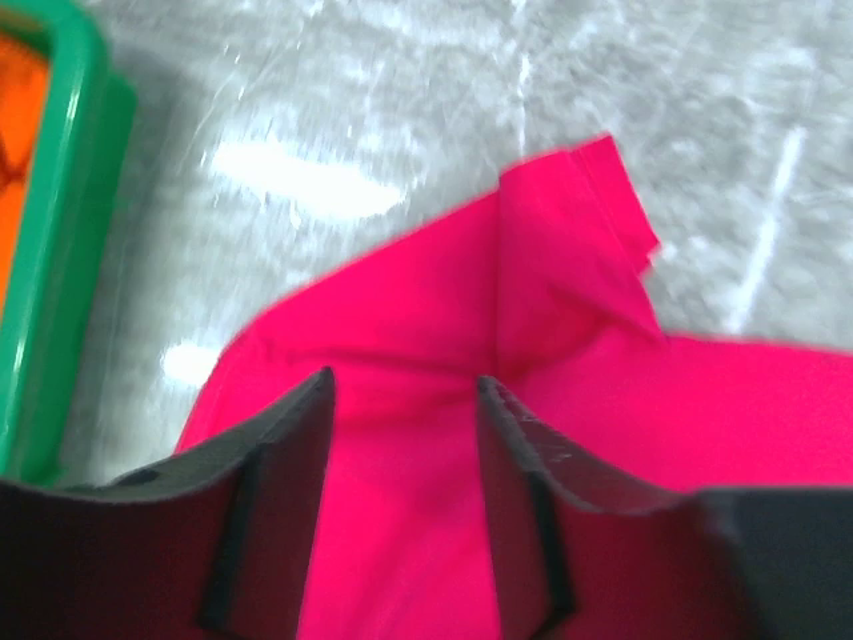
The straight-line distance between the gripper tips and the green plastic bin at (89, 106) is 135mm.
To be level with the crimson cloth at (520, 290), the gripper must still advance 75mm.
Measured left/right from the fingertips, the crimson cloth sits 47mm right.
